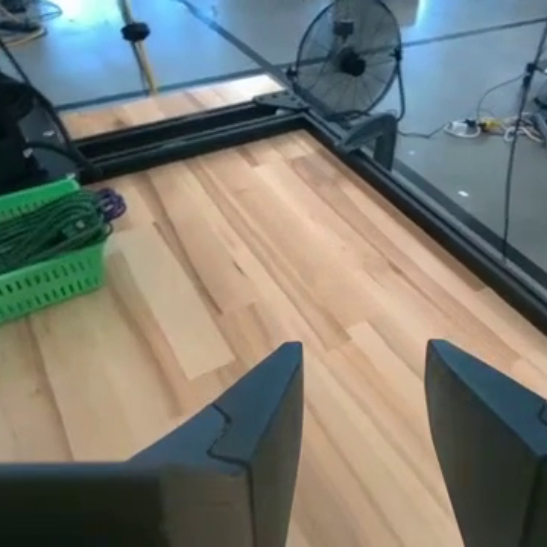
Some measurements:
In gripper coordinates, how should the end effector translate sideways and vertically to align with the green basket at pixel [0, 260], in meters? 0.274 left; 0.074 down
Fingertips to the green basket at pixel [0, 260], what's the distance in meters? 0.401
